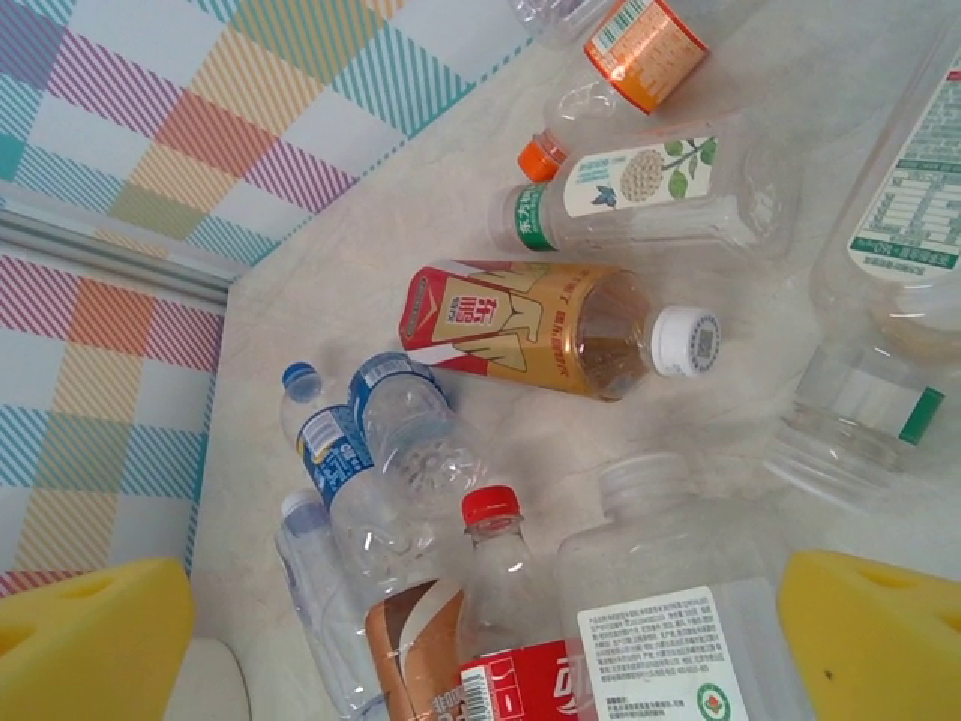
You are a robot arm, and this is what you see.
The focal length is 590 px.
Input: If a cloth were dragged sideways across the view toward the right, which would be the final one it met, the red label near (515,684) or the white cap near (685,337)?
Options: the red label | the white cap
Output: the white cap
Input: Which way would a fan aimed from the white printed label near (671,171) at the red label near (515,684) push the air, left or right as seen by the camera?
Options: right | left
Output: left
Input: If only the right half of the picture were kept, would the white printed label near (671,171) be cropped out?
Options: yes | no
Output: no
